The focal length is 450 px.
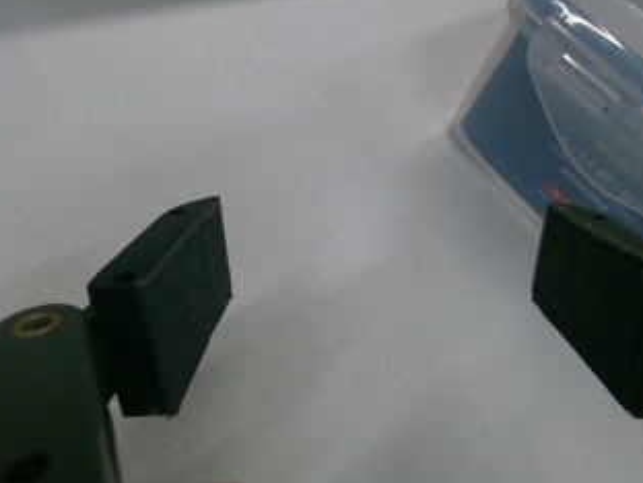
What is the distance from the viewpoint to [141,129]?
0.15 m

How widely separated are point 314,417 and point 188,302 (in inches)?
2.06

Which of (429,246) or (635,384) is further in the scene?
(429,246)

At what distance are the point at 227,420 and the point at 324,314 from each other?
39mm

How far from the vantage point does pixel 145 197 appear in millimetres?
141

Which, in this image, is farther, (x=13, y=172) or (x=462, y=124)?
(x=462, y=124)

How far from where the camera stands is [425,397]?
127mm

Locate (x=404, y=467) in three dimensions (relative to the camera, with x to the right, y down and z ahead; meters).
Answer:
(0.022, 0.059, 0.116)

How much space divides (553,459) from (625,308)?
0.231 ft

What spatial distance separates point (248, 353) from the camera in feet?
0.40

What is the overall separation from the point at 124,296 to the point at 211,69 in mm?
130

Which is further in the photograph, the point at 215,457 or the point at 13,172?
the point at 13,172

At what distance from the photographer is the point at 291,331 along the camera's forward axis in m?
0.13

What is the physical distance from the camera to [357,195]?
160mm

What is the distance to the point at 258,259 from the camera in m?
0.14

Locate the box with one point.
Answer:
(637,124)

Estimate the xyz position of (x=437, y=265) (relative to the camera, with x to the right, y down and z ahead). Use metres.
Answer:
(0.040, 0.008, 0.151)

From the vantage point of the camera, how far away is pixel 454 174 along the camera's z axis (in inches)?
6.89
